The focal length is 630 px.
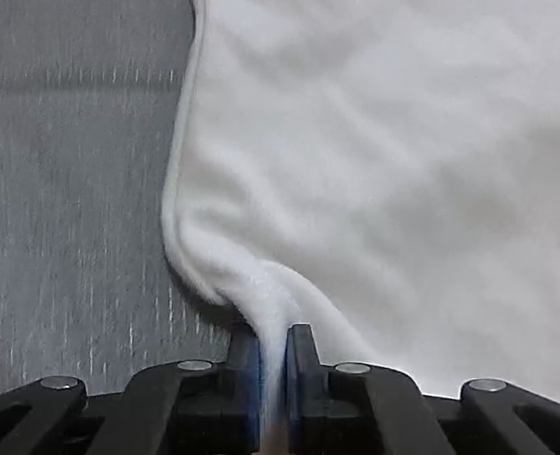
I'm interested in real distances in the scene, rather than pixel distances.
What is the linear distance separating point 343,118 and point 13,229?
0.121m

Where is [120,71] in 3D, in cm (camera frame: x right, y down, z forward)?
(-5.8, -5.6, 21.6)

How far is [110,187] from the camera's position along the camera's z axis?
202mm

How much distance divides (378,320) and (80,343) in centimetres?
9.6

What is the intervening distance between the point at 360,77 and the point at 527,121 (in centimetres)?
7.1

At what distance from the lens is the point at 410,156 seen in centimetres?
22.0

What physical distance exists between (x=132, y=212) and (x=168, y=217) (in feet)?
0.042

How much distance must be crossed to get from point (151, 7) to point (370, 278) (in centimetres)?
13.0

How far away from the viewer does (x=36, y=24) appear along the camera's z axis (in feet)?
0.710

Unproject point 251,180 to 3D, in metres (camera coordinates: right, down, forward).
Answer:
(-0.009, -0.016, 0.207)

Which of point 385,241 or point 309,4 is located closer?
point 385,241

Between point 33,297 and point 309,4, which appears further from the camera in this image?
point 309,4

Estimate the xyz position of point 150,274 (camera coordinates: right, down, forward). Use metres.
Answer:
(-0.041, 0.015, 0.195)

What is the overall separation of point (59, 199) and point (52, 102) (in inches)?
1.46

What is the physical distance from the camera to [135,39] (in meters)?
0.220

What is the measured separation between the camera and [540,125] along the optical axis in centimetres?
23.5

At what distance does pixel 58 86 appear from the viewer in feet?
0.690

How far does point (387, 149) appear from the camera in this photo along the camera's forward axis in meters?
0.220

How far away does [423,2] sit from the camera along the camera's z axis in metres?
0.246

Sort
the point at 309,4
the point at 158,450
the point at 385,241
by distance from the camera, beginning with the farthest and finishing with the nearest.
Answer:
the point at 309,4
the point at 385,241
the point at 158,450

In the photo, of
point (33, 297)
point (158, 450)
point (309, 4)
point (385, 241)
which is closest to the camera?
point (158, 450)

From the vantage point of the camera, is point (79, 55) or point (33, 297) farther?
point (79, 55)

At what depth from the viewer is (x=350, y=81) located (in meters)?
0.227
